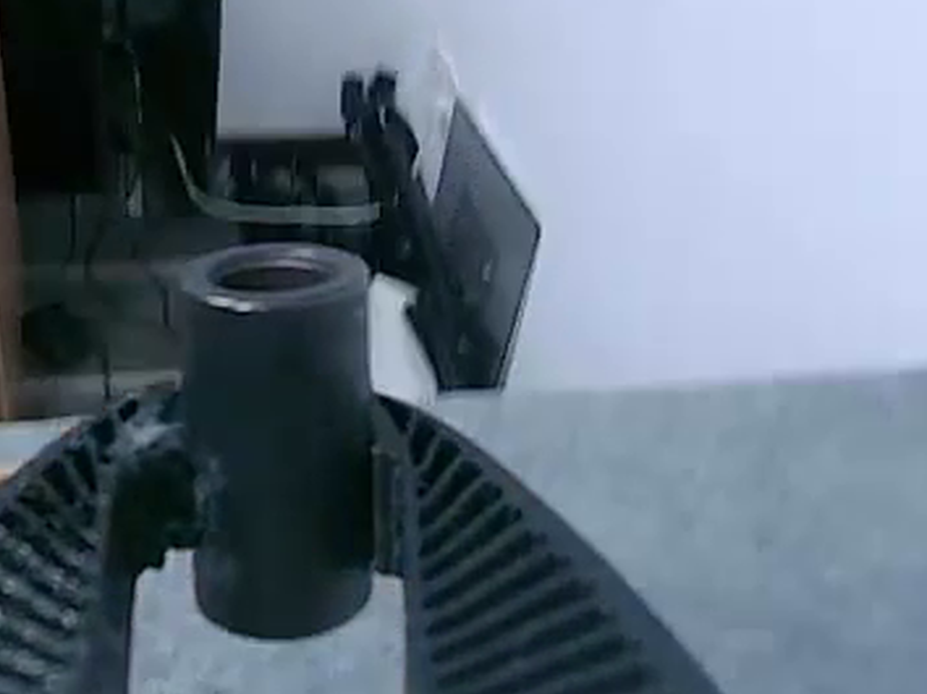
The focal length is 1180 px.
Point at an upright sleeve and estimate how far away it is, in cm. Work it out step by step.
Location: (276, 378)
Edge pixels: (189, 441), (370, 441)
Apparent size = 370 - 189 = 181 px
True size ≈ 1.8 cm
Distance from the camera = focal length * true size / apparent size = 1180 * 1.8 / 181 = 11.7 cm
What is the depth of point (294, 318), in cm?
11.3
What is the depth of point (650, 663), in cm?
8.6
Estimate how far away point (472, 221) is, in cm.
129.0
